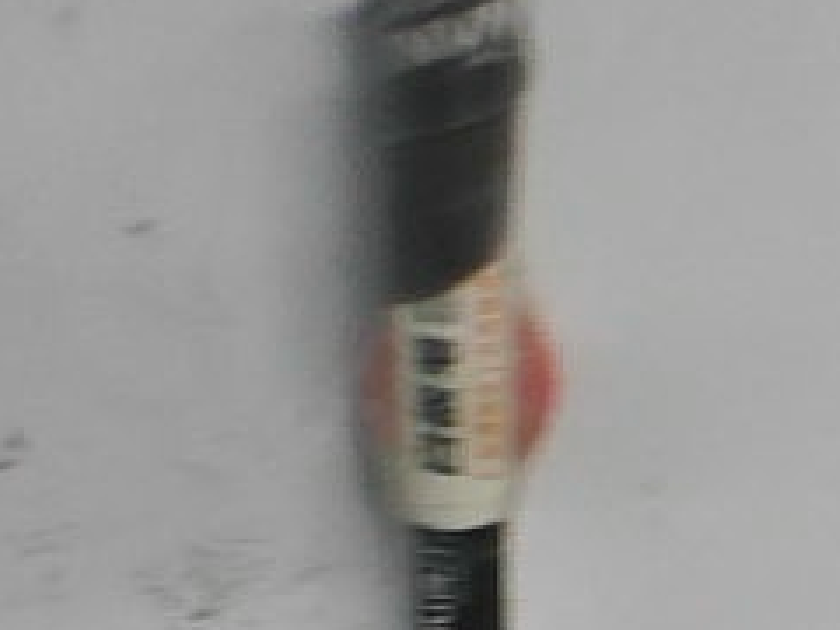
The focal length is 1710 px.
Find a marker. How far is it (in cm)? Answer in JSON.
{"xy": [449, 64], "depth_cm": 22.1}
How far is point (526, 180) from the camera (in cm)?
25.7
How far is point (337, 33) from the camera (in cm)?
24.6
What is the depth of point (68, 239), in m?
0.26
